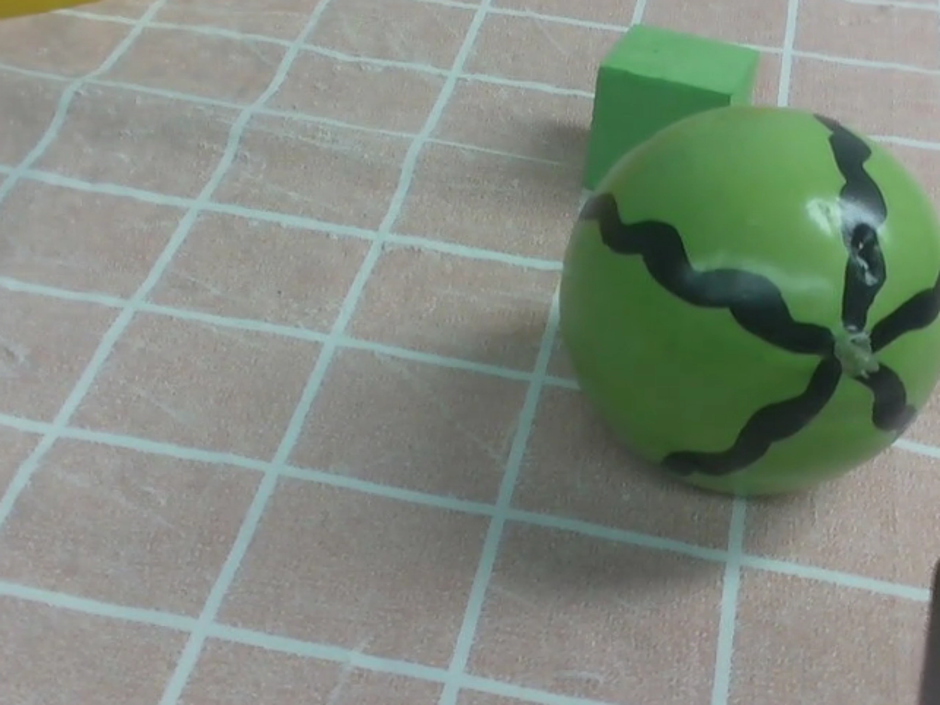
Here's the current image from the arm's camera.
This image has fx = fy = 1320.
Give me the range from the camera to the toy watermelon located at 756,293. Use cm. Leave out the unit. 23.1
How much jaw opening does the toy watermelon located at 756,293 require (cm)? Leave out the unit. 7.2
